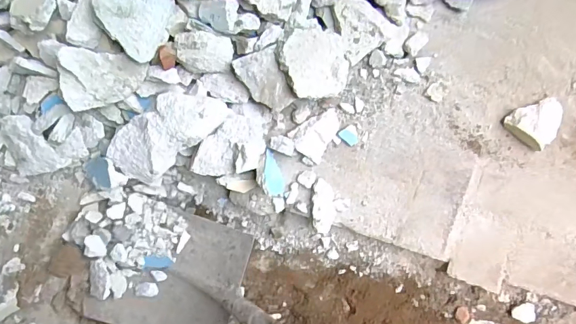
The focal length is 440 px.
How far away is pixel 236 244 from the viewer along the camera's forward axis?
0.797 metres

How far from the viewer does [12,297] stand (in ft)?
2.578

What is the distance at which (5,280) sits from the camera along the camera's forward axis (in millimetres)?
790

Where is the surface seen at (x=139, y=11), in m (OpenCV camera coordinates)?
(-0.228, -0.230, 0.677)

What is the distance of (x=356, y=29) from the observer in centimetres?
76.8

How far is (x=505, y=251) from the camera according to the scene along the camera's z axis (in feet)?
2.745

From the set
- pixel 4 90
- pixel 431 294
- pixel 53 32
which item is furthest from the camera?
pixel 431 294

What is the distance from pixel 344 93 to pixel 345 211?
221mm

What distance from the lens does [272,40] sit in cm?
70.9

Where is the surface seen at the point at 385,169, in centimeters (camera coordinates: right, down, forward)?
(18.5, 1.3, 83.4)

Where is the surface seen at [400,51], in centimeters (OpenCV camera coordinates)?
(20.8, -20.6, 81.9)

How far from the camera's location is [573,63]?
85.1cm

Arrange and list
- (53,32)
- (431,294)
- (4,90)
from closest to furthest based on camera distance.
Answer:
(53,32) < (4,90) < (431,294)

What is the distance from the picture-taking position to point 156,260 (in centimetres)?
82.2

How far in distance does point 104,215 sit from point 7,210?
18.5cm

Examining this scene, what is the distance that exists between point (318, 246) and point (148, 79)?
457 mm

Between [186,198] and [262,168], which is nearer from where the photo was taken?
[262,168]

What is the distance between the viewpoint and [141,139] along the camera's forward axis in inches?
28.52

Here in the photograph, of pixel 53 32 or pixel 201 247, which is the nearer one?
pixel 53 32

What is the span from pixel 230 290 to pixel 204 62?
388 mm

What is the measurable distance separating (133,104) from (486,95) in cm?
64.4

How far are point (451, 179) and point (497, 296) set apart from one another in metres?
0.261
